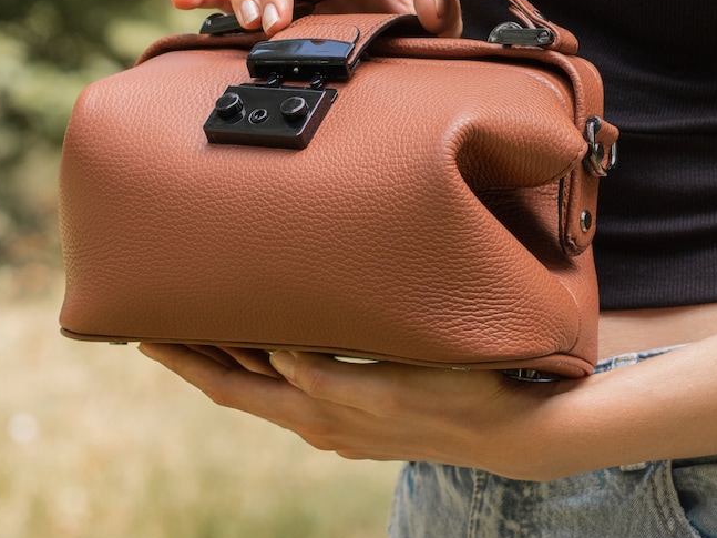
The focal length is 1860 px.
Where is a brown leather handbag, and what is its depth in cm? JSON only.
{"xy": [342, 186], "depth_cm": 72.6}
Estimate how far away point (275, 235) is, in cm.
73.3
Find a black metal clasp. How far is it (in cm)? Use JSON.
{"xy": [280, 98], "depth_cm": 75.4}
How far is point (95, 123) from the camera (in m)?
0.786
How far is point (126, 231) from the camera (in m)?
0.766
